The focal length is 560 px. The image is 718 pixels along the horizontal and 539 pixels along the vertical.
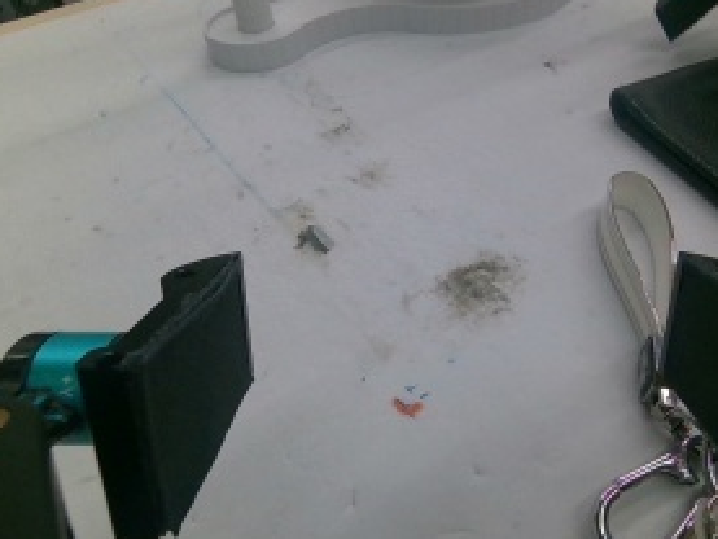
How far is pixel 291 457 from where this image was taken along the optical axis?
0.535ft

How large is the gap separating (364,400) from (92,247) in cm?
13.1

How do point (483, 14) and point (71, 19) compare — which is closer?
point (483, 14)

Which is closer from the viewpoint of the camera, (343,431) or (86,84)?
(343,431)

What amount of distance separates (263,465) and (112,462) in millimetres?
96

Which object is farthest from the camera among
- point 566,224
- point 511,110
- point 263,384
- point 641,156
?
point 511,110

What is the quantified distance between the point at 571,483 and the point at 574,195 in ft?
0.394

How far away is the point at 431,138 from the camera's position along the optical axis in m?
0.259

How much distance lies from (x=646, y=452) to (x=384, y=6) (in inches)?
10.87

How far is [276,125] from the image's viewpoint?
0.278 m

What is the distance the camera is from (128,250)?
0.229m

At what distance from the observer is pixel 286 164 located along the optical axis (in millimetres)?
256

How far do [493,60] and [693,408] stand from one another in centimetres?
25.0

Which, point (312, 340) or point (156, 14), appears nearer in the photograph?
point (312, 340)

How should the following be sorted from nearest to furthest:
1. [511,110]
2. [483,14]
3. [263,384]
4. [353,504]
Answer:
[353,504] → [263,384] → [511,110] → [483,14]

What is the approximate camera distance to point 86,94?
31.4 centimetres

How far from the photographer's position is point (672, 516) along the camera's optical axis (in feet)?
0.454

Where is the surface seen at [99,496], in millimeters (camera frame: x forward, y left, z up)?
(162, 72, -63)

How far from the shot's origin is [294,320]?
197 mm

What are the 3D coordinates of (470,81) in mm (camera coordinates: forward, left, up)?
(288, -58, 97)

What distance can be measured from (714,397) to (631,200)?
0.142 meters

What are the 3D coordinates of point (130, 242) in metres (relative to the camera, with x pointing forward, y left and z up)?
(0.232, 0.090, 0.011)

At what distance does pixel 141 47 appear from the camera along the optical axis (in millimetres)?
347
